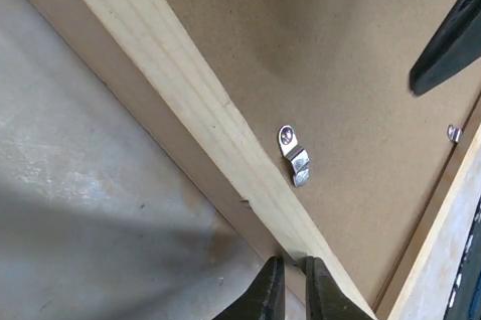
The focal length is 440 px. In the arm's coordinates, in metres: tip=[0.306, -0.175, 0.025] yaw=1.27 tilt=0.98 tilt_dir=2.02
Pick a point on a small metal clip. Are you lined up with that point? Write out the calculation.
Small metal clip: at (295, 153)
Going straight down, the gripper lands at: (294, 269)
Offset right in the image ≈ 0.011 m
Offset up in the image ≈ 0.038 m
Image right, in the arm's axes = (cos(yaw), sin(yaw)) = (cos(1.27), sin(1.27)) = (0.296, 0.955)
Image up, in the arm's axes = (-sin(yaw), cos(yaw)) = (-0.955, 0.296)
Move = offset right · image right + offset up · image up = 0.011 · (0.296, 0.955) + 0.038 · (-0.955, 0.296) = (-0.033, 0.022) m
New position = tip + move = (0.306, -0.175) + (-0.033, 0.022) = (0.273, -0.153) m
Length of the move = √((-0.033)² + 0.022²) = 0.040 m
Lined up (within 0.02 m)? 0.040 ≥ 0.02, so no
